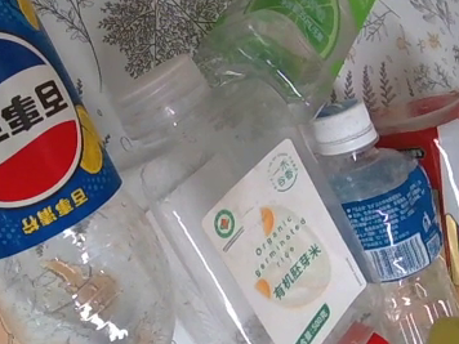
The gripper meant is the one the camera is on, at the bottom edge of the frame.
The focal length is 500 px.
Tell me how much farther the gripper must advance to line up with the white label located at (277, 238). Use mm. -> ~111 mm
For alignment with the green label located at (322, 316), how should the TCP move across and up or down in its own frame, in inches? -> Right: 2.7 in; down: 3.6 in
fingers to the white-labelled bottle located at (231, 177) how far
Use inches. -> ~4.6 in
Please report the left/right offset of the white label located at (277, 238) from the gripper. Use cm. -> Right: 4.6 cm
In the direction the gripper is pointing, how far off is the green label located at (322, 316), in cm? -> ~10.5 cm
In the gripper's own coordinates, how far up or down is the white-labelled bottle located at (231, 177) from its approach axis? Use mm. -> Down: 24 mm
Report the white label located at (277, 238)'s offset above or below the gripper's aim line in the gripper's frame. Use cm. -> Down: 5.4 cm
